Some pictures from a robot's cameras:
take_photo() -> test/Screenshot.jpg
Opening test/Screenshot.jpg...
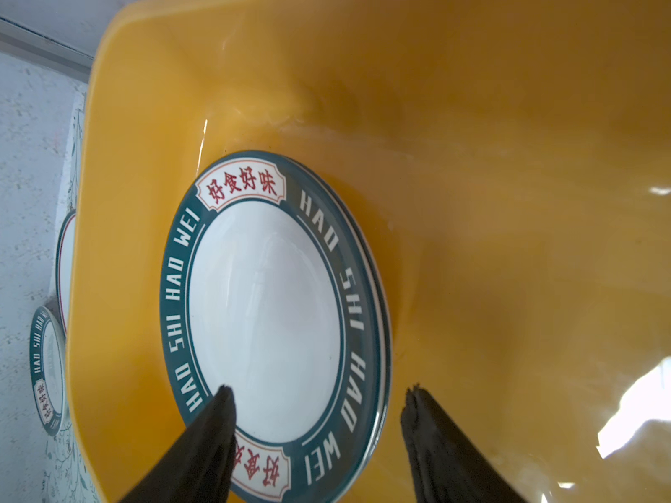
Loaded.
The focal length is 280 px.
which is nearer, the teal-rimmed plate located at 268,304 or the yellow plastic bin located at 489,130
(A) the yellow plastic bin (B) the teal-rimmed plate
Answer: A
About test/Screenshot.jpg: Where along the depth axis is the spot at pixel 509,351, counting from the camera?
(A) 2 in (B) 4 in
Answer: B
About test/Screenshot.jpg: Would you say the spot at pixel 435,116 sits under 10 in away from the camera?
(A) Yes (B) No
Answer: A
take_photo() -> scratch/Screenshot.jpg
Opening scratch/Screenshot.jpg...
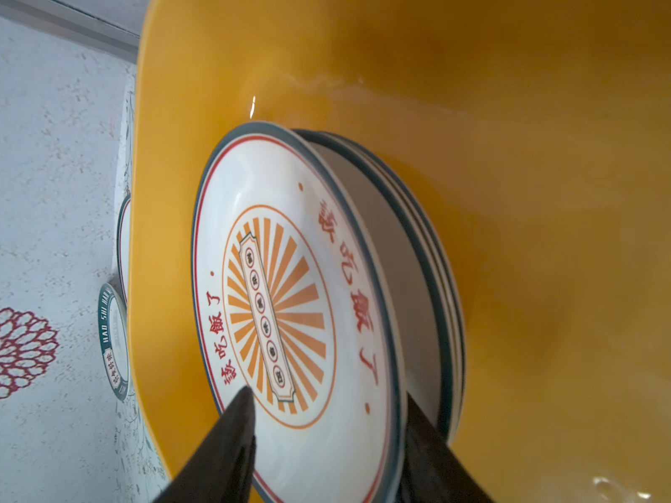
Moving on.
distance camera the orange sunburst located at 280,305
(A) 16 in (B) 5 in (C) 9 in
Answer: B
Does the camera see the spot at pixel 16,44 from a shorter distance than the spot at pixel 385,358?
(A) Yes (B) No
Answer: B
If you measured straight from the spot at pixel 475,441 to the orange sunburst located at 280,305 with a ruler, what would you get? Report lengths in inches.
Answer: 4 in
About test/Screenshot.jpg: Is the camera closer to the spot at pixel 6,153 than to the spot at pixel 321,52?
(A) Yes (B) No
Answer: B
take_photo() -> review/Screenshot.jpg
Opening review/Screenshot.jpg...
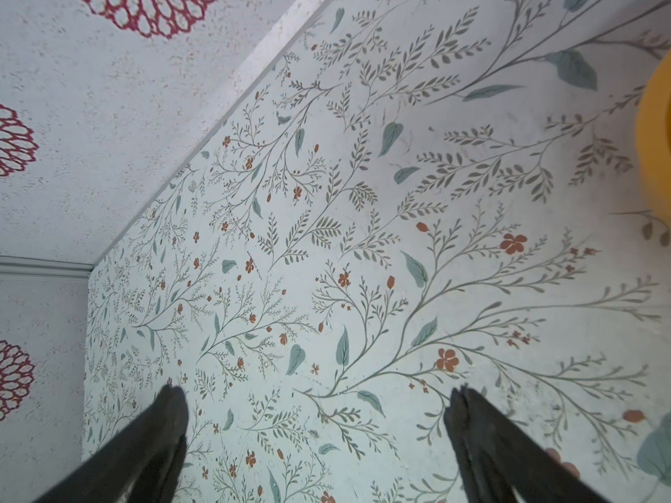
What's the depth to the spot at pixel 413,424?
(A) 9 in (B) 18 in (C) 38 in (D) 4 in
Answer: A
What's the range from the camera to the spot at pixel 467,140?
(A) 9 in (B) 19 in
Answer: A
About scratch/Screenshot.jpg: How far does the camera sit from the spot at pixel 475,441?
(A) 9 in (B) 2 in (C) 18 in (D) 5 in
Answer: D
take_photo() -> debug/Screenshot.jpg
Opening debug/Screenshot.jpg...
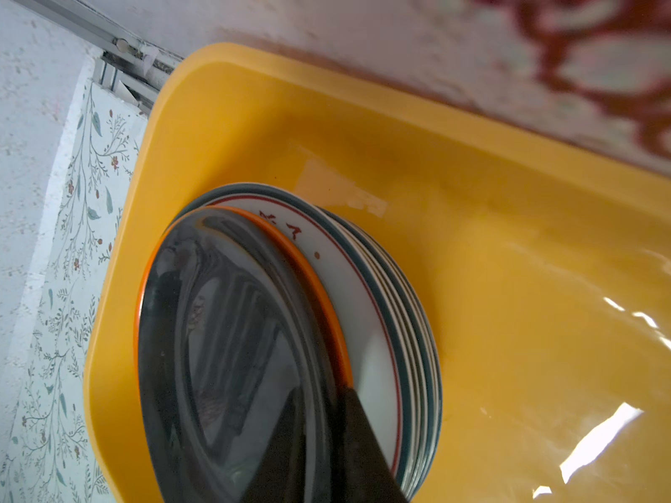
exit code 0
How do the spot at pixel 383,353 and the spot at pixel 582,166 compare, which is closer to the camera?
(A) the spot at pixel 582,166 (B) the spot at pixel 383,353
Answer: A
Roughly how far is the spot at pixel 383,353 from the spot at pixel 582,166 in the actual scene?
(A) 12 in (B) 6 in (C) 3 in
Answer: C
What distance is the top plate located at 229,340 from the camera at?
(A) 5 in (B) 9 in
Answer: A
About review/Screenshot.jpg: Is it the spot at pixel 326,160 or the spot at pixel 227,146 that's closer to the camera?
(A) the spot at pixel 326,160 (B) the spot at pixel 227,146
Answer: A
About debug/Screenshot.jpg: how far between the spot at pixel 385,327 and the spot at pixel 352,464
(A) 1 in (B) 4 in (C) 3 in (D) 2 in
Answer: D
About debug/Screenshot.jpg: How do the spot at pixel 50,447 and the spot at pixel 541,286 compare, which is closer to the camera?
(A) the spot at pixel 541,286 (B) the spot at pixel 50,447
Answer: A
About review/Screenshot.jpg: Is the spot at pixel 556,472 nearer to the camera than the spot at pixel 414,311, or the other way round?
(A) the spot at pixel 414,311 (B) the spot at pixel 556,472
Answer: B
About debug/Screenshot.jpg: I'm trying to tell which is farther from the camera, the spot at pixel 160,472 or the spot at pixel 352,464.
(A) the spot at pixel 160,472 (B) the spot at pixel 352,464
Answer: A
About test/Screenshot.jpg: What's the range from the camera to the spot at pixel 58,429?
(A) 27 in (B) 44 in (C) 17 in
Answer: C
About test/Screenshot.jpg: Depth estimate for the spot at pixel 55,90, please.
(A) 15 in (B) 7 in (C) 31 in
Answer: A
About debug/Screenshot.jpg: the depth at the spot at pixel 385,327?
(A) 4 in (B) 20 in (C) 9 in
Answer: A
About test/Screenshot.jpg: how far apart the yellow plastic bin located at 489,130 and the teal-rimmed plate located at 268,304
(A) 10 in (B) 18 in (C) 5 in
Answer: C
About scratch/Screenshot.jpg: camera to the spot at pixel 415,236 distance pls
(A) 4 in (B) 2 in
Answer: A
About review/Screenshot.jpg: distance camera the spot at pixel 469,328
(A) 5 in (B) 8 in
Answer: B
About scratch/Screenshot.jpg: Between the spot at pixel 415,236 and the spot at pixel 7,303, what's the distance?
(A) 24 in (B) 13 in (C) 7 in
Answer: A
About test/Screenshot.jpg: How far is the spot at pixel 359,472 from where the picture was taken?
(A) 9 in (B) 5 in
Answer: B
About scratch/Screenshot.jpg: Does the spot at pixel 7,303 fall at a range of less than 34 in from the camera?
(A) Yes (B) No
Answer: A
